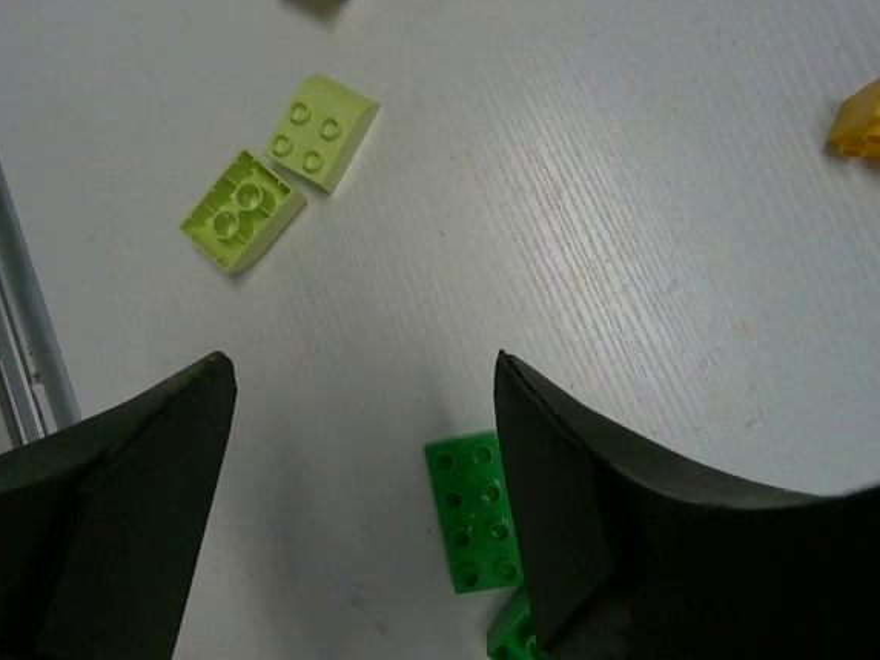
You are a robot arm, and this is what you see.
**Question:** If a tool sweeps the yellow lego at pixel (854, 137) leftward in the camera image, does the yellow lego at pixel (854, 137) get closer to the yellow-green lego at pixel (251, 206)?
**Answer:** yes

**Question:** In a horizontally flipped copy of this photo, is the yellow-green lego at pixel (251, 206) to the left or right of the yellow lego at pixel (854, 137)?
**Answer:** right

